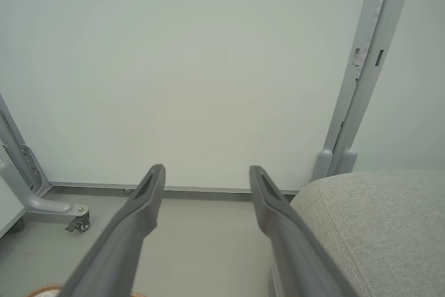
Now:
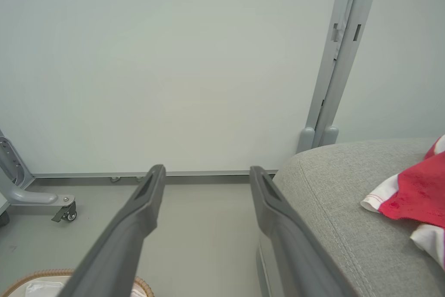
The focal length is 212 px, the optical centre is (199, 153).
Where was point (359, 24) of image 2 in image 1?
[381, 50]
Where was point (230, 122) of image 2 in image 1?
[246, 141]
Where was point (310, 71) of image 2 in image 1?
[330, 94]
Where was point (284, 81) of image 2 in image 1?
[302, 103]
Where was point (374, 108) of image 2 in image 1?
[396, 133]
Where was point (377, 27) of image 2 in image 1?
[400, 52]
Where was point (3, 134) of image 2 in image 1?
[25, 143]
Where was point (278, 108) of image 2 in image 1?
[296, 130]
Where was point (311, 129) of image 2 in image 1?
[329, 152]
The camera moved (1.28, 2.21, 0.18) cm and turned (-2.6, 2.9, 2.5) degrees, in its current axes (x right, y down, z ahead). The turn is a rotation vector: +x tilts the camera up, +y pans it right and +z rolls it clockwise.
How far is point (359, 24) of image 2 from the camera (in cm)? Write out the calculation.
Same point in image 1: (381, 50)
Lens distortion: too large to triangulate
Estimated depth ≈ 47.4 cm
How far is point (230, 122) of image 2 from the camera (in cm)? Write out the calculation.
Same point in image 1: (246, 141)
Lens distortion: small
With the camera's turn undone = (246, 141) rotated by (2.6, -2.9, -2.5) degrees = (234, 130)
Disparity in y = 130 - 122 = 8 px, too small to triangulate
Estimated depth ≈ 62.4 cm
